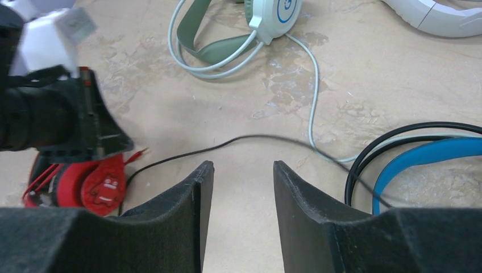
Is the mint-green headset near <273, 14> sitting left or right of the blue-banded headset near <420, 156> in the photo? left
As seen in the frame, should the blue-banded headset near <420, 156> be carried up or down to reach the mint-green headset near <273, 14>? up
